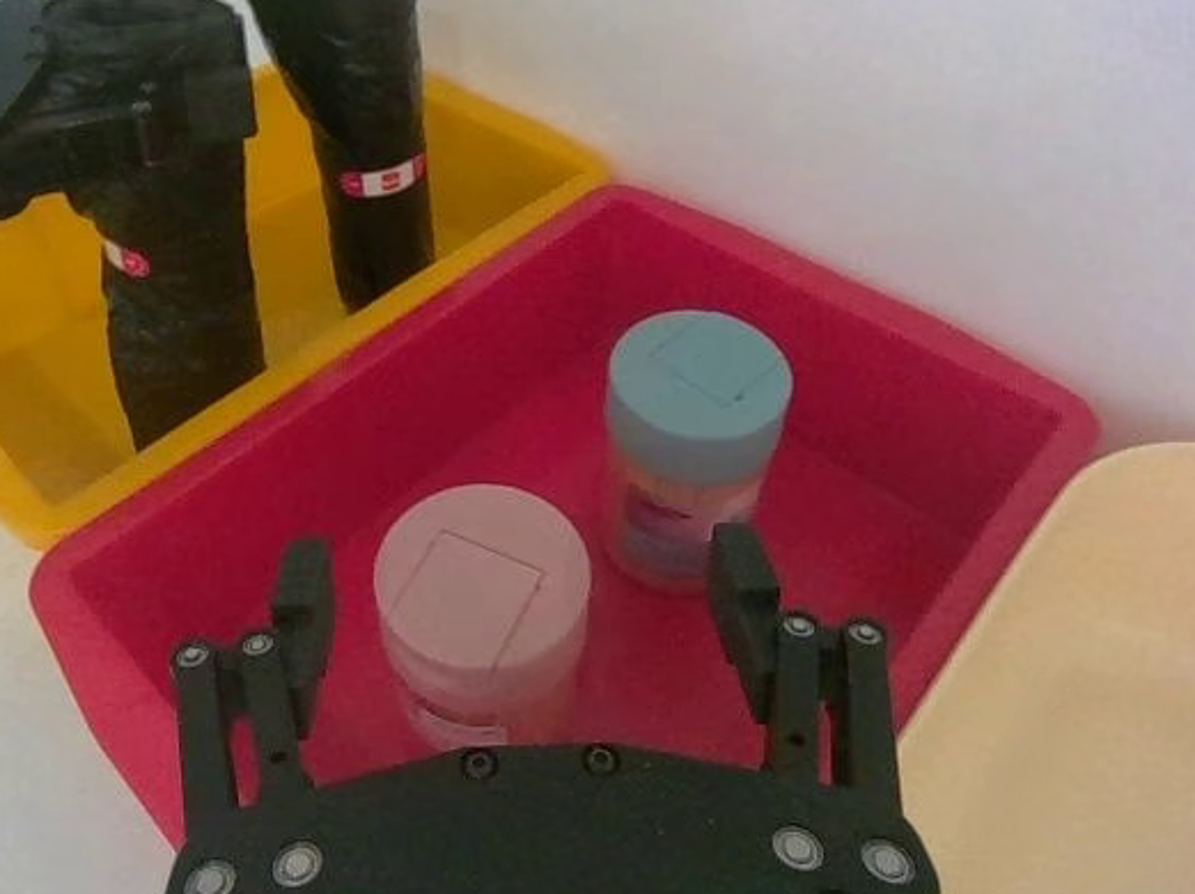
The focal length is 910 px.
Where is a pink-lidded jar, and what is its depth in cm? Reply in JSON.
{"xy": [485, 576], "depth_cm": 20.2}
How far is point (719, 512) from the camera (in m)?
0.252
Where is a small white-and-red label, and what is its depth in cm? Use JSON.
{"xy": [361, 184], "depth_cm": 32.7}
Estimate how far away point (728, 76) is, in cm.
29.6
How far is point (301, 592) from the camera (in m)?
0.158
